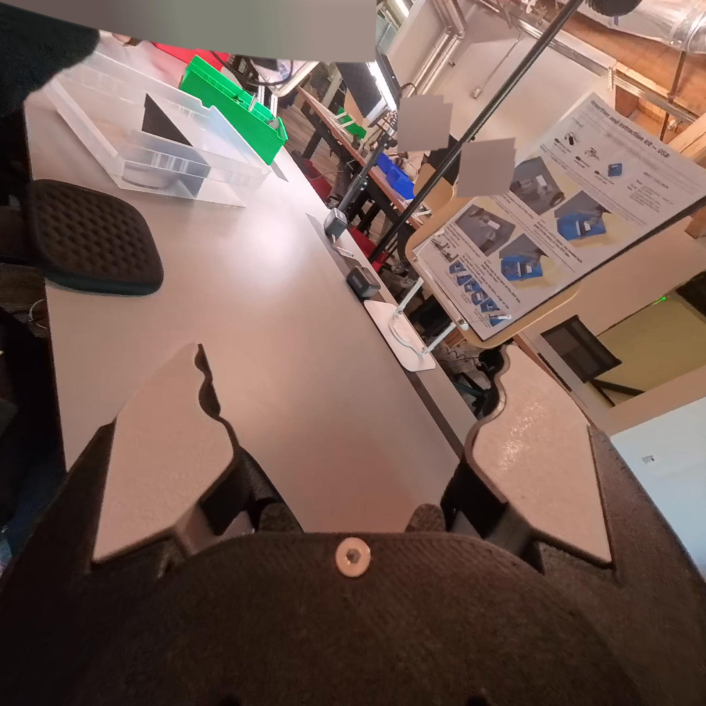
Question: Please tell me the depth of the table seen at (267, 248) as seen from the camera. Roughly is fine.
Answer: 64 cm

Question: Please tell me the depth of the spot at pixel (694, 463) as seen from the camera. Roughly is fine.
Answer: 327 cm

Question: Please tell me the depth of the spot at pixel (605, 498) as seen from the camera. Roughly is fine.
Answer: 6 cm

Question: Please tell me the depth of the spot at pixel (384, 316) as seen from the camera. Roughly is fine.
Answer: 78 cm

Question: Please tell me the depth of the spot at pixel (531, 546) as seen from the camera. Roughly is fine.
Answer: 6 cm

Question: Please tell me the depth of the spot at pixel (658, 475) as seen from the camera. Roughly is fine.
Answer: 347 cm

